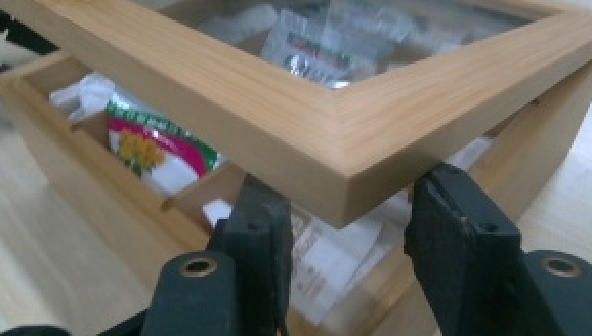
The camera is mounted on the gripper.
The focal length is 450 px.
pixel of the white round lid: Not found.
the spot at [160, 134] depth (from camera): 19.4 cm.
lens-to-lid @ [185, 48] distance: 11.1 cm.
